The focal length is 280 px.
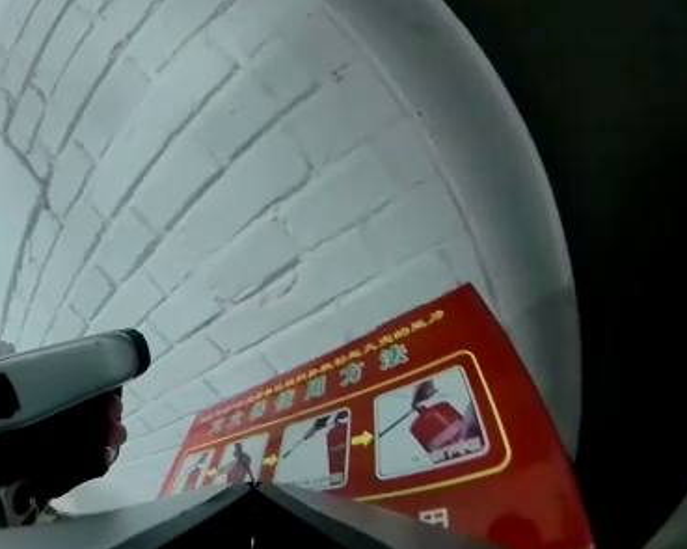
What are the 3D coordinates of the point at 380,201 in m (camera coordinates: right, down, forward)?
(0.037, -0.071, 0.291)

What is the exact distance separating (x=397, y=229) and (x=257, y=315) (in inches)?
7.49

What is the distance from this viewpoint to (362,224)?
30.0 cm

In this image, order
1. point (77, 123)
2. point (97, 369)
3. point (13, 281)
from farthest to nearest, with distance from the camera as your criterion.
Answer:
point (13, 281) → point (77, 123) → point (97, 369)

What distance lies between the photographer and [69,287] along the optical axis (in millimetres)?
323

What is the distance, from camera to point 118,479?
553 mm

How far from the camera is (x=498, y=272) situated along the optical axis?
11.76 inches

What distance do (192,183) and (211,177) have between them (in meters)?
0.023

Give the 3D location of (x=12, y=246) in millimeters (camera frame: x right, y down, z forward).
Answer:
(-549, -99, 288)

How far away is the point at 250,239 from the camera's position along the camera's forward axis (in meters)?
0.306

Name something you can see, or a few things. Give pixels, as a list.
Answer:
- panel (386, 419)

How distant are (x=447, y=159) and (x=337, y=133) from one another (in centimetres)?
10.0

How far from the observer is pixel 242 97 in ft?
0.841

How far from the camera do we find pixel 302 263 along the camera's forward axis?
0.316 meters

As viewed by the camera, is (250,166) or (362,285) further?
(362,285)

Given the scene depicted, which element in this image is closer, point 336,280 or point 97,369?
point 97,369

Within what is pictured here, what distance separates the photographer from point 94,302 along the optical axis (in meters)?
0.332

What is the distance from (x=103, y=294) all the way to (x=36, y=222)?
0.166 meters
